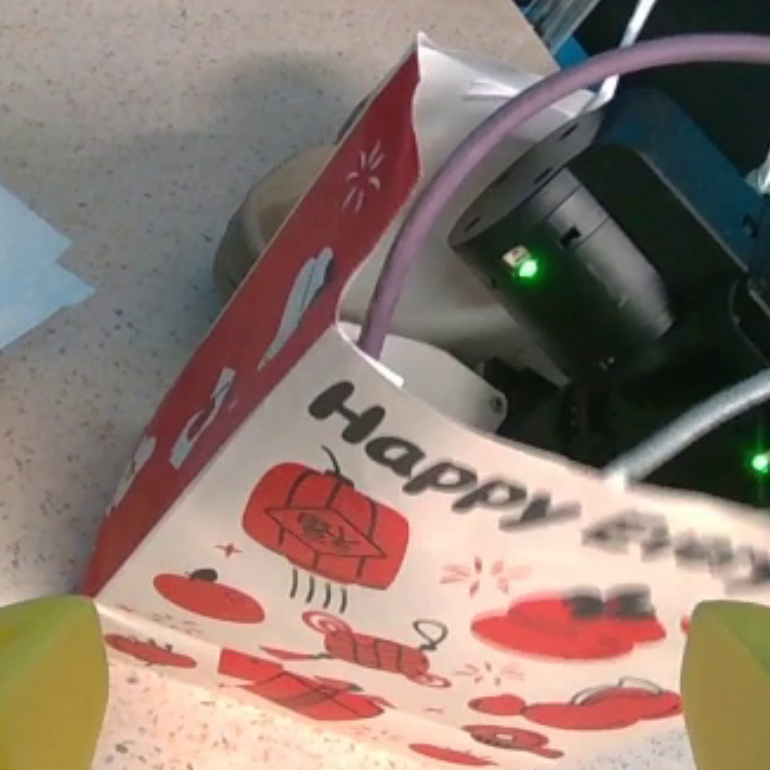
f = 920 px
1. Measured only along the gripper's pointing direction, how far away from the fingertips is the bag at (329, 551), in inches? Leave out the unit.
5.0
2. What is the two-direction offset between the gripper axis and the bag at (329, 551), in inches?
0.7 left, 4.0 down
